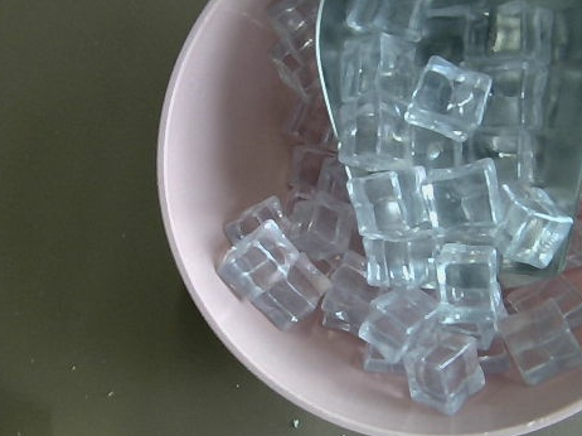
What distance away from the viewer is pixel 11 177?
0.32 m

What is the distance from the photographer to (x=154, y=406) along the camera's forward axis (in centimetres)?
31.0

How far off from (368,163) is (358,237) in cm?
4.1

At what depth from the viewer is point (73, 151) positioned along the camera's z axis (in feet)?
1.05

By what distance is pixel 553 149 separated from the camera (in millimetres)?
211

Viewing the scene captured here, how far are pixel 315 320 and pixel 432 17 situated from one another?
13.8cm

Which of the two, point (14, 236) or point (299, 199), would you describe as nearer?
point (299, 199)

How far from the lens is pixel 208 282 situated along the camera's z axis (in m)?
0.23

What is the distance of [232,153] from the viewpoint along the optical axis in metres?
0.26

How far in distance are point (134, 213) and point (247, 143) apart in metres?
0.08

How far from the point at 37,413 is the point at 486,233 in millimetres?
252

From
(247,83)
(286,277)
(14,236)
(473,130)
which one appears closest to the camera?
(473,130)

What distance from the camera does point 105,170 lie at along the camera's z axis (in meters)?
0.32

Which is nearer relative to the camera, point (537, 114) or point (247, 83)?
point (537, 114)

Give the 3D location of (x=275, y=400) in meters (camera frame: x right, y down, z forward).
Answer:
(-0.008, 0.096, 0.305)

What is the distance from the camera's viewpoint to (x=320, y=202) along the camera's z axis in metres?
0.25

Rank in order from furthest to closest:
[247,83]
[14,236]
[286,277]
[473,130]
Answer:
1. [14,236]
2. [247,83]
3. [286,277]
4. [473,130]

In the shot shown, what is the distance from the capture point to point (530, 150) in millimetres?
213

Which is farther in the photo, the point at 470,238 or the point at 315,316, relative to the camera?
the point at 315,316

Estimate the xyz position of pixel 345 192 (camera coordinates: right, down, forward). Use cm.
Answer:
(2.4, -1.1, 25.2)

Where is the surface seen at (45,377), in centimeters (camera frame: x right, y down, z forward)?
(-13.1, 8.6, 31.5)

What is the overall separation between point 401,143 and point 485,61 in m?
0.04

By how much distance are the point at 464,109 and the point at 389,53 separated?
0.118 feet
